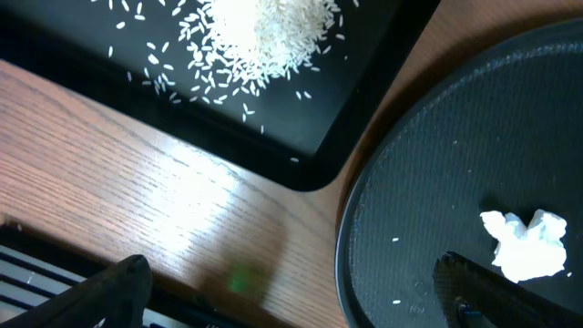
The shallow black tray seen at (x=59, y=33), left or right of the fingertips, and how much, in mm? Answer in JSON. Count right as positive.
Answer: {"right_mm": -155}
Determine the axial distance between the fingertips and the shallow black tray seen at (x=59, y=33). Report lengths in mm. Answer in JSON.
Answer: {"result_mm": 142}
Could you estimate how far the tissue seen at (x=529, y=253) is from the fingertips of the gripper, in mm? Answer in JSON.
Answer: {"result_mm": 258}
